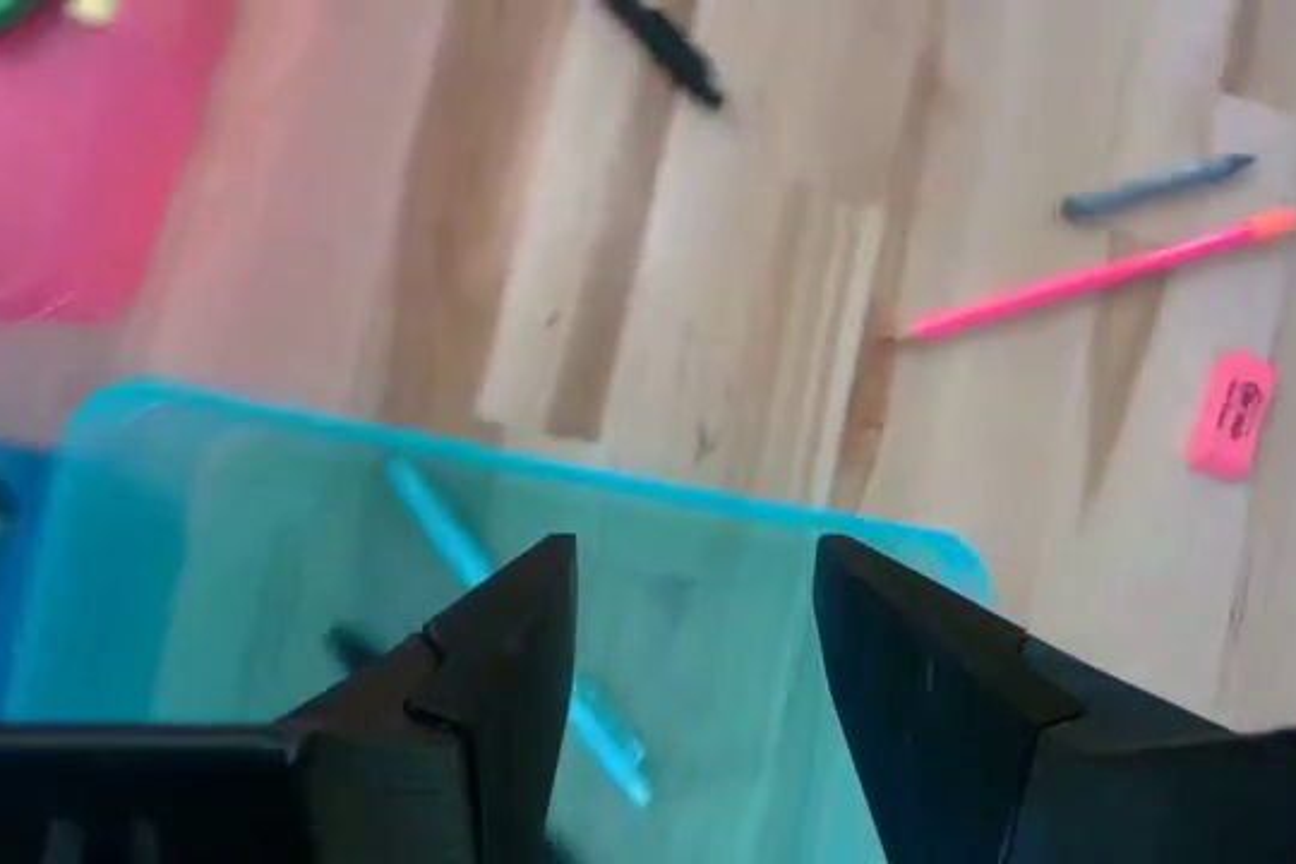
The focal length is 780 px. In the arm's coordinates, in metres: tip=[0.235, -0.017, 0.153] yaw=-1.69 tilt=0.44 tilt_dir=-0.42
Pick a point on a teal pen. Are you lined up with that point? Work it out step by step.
Teal pen: pixel (615, 745)
Going straight down, the gripper lands at: (604, 526)
Offset right in the picture ≈ 0.003 m
Offset up in the picture ≈ -0.076 m
Picture right, in the arm's axes = (cos(yaw), sin(yaw)) = (cos(-1.69), sin(-1.69)) = (-0.119, -0.993)
Picture up, in the arm's axes = (-sin(yaw), cos(yaw)) = (0.993, -0.119)
Move = offset right × picture right + offset up × picture up = 0.003 × (-0.119, -0.993) + (-0.076) × (0.993, -0.119) = (-0.076, 0.006) m
New position = tip + move = (0.235, -0.017) + (-0.076, 0.006) = (0.159, -0.011) m
Length of the move = √((-0.076)² + 0.006²) = 0.076 m
Lined up (within 0.02 m)? 0.076 ≥ 0.02, so no
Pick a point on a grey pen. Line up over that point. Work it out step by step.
Grey pen: pixel (1083, 205)
Going straight down, the gripper lands at: (604, 526)
Offset right in the picture ≈ 0.191 m
Offset up in the picture ≈ 0.126 m
Picture right, in the arm's axes = (cos(yaw), sin(yaw)) = (cos(-1.69), sin(-1.69)) = (-0.119, -0.993)
Picture up, in the arm's axes = (-sin(yaw), cos(yaw)) = (0.993, -0.119)
Move = offset right × picture right + offset up × picture up = 0.191 × (-0.119, -0.993) + 0.126 × (0.993, -0.119) = (0.102, -0.205) m
New position = tip + move = (0.235, -0.017) + (0.102, -0.205) = (0.337, -0.222) m
Length of the move = √(0.102² + (-0.205)²) = 0.229 m
Already lined up (within 0.02 m)? 0.229 ≥ 0.02, so no
